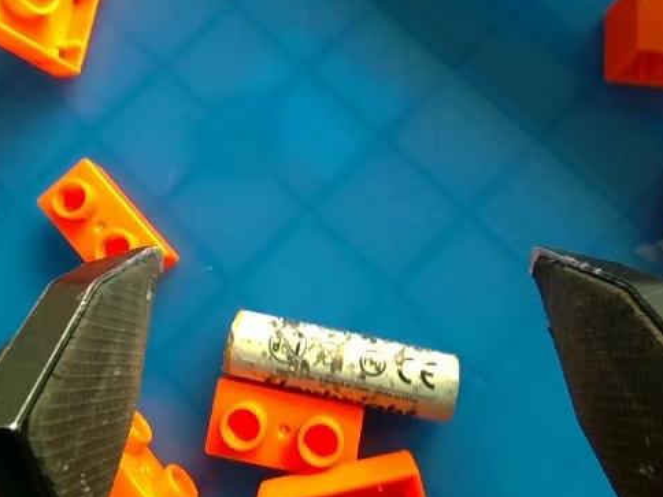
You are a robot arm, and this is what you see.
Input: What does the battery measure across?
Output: 1.4cm.
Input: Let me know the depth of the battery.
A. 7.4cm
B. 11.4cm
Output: B
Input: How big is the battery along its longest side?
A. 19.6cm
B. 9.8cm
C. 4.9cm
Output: C
